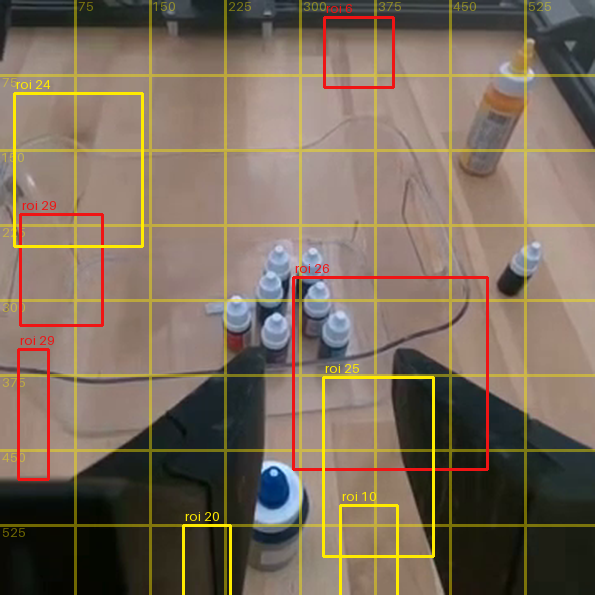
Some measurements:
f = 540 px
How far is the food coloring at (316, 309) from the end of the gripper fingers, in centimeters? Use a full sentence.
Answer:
Right now, the food coloring at (316, 309) is 24.9cm from the gripper tips.
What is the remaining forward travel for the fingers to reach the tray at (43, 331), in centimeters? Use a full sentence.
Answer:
Moving straight along its axis, the tool tip reaches the level of the tray at (43, 331) after 24.2cm.
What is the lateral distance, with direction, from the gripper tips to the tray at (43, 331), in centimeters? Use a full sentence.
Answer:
I need to move sideways to line up with the tray at (43, 331), and the move is 17.0cm to the left.
